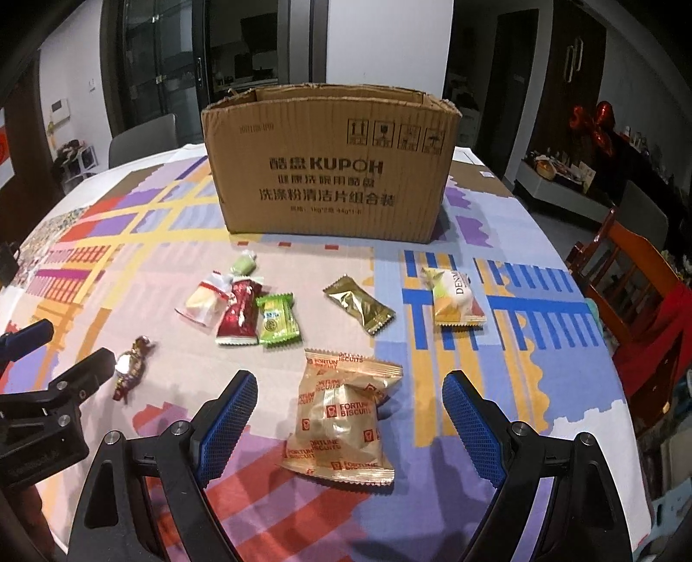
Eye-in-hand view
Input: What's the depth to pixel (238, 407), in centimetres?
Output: 8.9 centimeters.
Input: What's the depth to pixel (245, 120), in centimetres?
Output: 18.0 centimeters.
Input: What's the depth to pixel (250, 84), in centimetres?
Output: 231.8 centimeters.
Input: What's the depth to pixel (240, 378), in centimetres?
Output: 10.0 centimeters.
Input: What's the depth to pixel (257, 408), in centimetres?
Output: 16.4 centimeters.
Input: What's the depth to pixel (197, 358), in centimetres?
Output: 18.5 centimeters.
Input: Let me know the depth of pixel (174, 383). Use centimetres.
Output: 16.8 centimeters.
